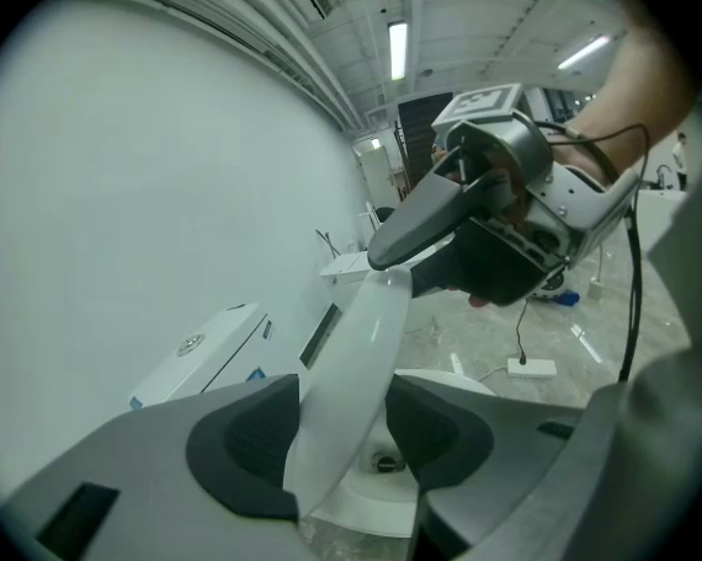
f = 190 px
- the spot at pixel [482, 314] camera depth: 103.0 centimeters
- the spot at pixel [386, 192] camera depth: 462.4 centimeters
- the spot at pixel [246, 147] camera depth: 91.4 centimeters
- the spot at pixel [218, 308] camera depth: 64.1 centimeters
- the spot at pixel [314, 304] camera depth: 133.8 centimeters
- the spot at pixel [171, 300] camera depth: 46.9 centimeters
